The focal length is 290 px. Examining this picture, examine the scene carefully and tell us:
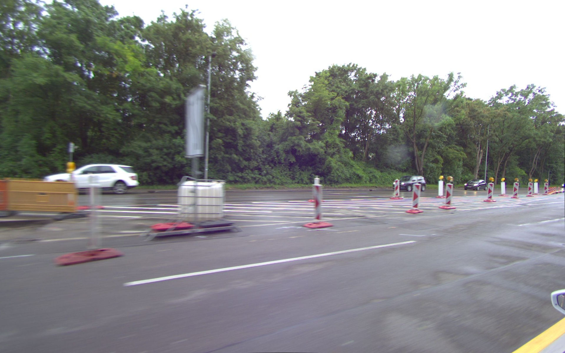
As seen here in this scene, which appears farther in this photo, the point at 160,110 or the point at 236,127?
the point at 160,110

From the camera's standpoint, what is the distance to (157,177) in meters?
23.4

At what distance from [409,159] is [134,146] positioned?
114 feet

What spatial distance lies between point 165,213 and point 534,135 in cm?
7301

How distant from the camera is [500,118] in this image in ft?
172

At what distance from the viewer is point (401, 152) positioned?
40436mm

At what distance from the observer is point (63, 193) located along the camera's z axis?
355 inches

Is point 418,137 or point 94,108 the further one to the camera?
point 418,137

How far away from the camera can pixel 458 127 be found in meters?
48.8

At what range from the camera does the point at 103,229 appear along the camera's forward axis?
23.4 ft

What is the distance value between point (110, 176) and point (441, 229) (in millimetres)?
17549

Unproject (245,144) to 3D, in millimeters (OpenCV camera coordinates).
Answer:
(-3478, -2890, 25583)

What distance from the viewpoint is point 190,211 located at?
314 inches

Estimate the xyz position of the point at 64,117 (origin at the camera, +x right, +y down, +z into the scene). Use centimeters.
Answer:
(-1548, -415, 2031)

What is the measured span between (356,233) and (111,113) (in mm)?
20145

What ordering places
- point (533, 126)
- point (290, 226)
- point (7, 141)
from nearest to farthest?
point (290, 226) → point (7, 141) → point (533, 126)

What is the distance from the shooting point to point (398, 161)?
40.4 metres

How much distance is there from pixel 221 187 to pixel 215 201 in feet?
3.52

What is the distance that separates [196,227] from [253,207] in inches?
195

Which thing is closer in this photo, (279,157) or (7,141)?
(7,141)

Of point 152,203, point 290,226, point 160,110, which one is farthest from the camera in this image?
point 160,110

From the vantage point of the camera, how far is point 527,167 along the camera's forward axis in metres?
61.4

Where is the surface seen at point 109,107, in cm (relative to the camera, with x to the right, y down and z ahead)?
(-1252, -490, 2068)
